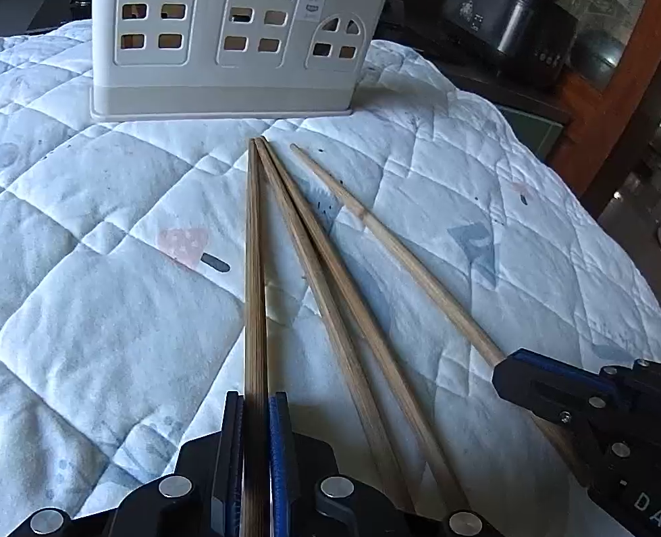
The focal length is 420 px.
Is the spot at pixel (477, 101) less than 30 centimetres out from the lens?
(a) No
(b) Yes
a
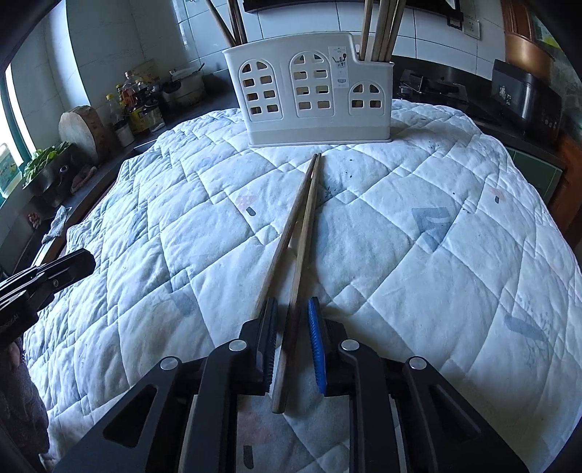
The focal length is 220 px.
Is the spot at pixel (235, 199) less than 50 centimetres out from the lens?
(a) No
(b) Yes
b
